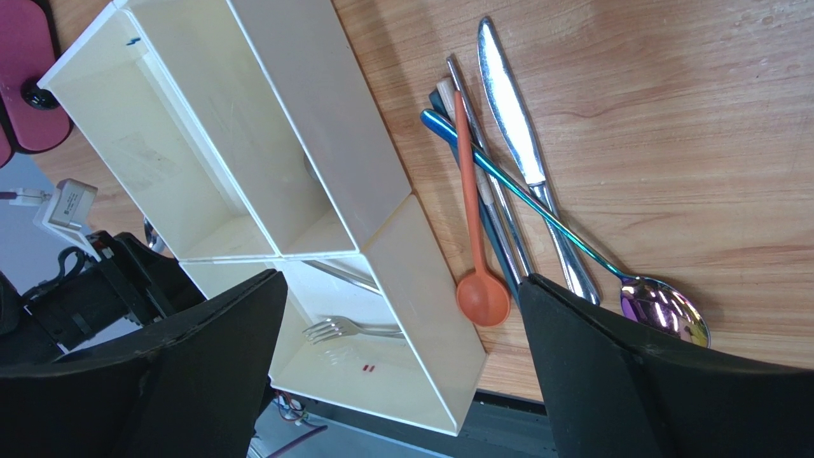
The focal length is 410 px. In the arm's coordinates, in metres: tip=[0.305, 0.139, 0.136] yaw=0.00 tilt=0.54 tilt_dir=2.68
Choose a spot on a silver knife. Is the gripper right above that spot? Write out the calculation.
Silver knife: pixel (507, 105)
Where the gripper would land: (502, 143)
Error right in the image ~ 0.000 m
Error up in the image ~ 0.023 m
Image right, in the arm's axes = (cos(yaw), sin(yaw)) = (cos(0.00), sin(0.00)) = (1.000, 0.000)
Image up, in the arm's axes = (-sin(yaw), cos(yaw)) = (0.000, 1.000)
Move = error right * image right + error up * image up = 0.000 * (1.000, 0.000) + 0.023 * (0.000, 1.000) = (0.000, 0.023) m
Goal = tip + move = (0.305, 0.139) + (0.000, 0.023) = (0.305, 0.162) m
Distance to move = sqrt(0.000**2 + 0.023**2) = 0.023 m
Lined up (within 0.02 m)? 0.023 >= 0.02, so no
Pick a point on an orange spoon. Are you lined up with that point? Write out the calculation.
Orange spoon: pixel (481, 294)
Where the gripper would land: (502, 143)
Error right in the image ~ 0.002 m
Error up in the image ~ -0.117 m
Image right, in the arm's axes = (cos(yaw), sin(yaw)) = (cos(0.00), sin(0.00)) = (1.000, 0.000)
Image up, in the arm's axes = (-sin(yaw), cos(yaw)) = (0.000, 1.000)
Move = error right * image right + error up * image up = 0.002 * (1.000, 0.000) + (-0.117) * (0.000, 1.000) = (0.002, -0.117) m
Goal = tip + move = (0.305, 0.139) + (0.002, -0.117) = (0.307, 0.022) m
Distance to move = sqrt(0.002**2 + (-0.117)**2) = 0.117 m
Lined up (within 0.02 m)? 0.117 >= 0.02, so no
